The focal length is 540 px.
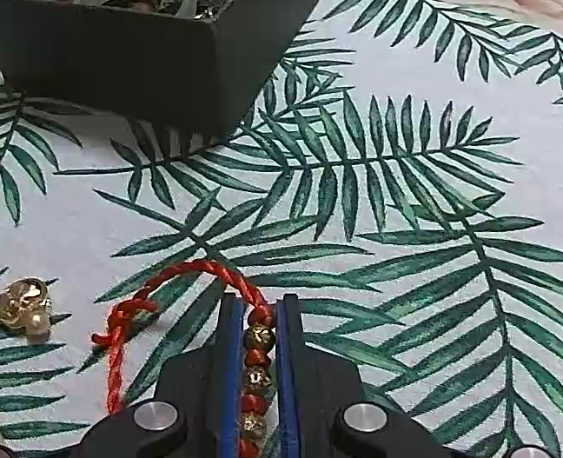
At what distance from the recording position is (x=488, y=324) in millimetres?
163

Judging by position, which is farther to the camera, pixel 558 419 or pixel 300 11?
pixel 300 11

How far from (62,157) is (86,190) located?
24 millimetres

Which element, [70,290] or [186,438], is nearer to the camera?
[186,438]

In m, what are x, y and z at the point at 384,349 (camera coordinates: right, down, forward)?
(0.031, 0.037, 0.160)

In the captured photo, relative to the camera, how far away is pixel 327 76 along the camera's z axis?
23.8 cm

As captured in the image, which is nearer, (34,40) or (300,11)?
(34,40)

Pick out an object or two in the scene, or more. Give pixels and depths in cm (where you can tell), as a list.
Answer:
- palm-leaf cloth (436,202): 19.3 cm
- pearl (25,308): 16.3 cm
- red cord bracelet (258,377)

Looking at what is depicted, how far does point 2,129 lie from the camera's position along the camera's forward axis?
0.734 ft

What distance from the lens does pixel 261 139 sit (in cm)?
21.4

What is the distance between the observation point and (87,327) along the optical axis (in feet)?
0.54

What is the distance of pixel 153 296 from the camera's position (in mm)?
172

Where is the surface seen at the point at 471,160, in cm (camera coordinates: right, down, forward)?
(7.6, -2.6, 20.5)

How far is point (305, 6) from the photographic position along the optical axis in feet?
0.83

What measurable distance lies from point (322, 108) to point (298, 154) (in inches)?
1.14

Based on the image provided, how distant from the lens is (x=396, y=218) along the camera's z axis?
189mm

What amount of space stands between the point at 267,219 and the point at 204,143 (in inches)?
1.84

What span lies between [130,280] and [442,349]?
104mm
